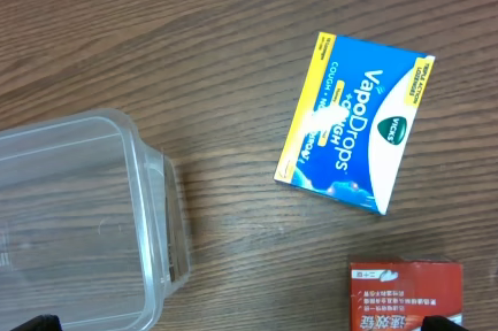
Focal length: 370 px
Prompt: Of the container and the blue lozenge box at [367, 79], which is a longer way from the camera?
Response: The container is more distant.

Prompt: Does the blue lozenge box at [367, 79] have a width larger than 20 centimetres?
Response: nope

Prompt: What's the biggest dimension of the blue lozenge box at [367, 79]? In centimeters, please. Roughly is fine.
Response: It's 11 centimetres long.

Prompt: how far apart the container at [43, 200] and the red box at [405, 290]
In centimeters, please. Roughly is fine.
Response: Somewhere around 31 centimetres.

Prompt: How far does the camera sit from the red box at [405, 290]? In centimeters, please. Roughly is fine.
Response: Close to 25 centimetres.

